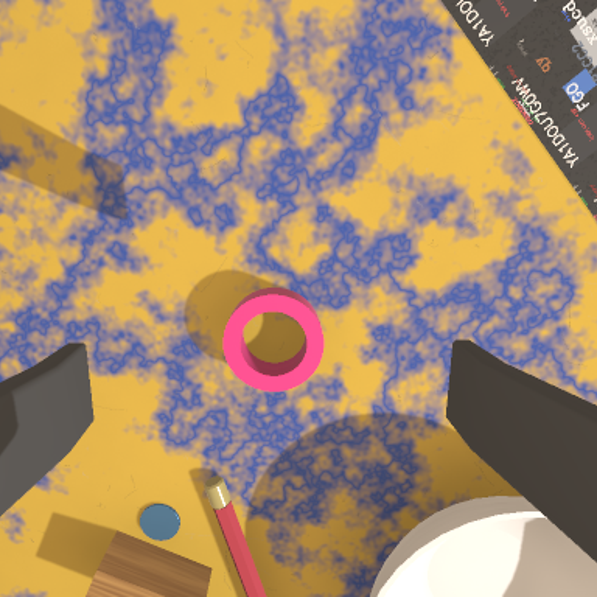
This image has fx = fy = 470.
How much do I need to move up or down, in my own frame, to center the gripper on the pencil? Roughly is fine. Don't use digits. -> Down by one hundred thirty-four millimetres.
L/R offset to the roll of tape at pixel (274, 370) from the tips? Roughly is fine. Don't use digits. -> Right by two millimetres.
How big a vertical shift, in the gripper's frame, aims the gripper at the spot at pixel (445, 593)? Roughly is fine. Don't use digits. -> Down by one hundred seventy-three millimetres.
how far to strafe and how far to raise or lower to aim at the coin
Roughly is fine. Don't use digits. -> Left by sixty-two millimetres and down by one hundred thirty-two millimetres.
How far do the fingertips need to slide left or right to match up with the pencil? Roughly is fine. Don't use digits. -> Left by twenty millimetres.
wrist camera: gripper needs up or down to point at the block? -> Down.
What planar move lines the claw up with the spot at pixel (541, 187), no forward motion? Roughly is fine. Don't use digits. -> Right by one hundred thirty millimetres and up by fifty-one millimetres.
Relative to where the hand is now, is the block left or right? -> Left.
